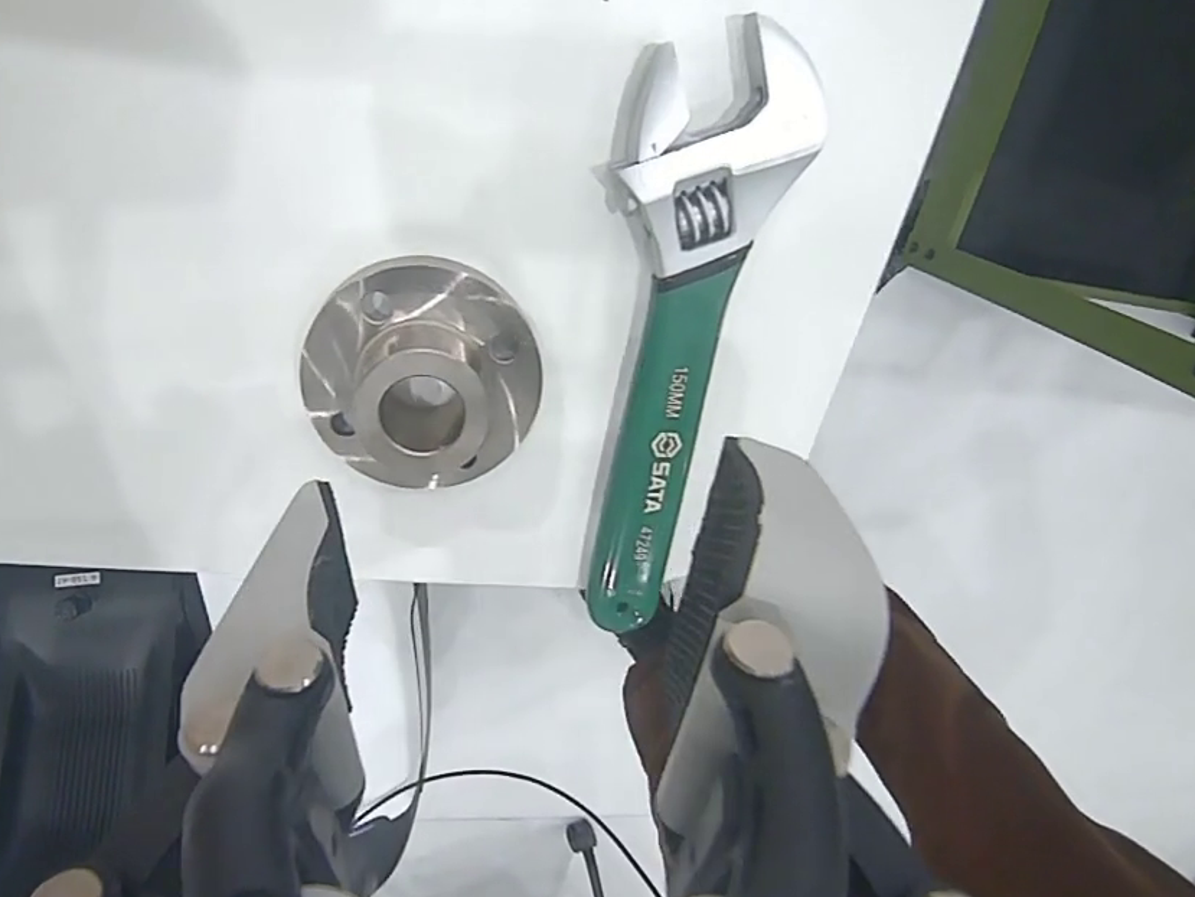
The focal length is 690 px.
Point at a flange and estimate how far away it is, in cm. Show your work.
Pixel: (423, 365)
Endpoints: (300, 372), (541, 372)
Size in pixels = 541 - 300 = 241 px
Real size: about 5.5 cm
Depth = focal length * real size / size in pixels = 690 * 5.5 / 241 = 15.7 cm
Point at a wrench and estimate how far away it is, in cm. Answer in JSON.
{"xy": [692, 196], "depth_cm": 14.3}
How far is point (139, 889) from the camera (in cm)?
6.9
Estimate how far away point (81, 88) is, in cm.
12.9
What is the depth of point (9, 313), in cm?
15.0
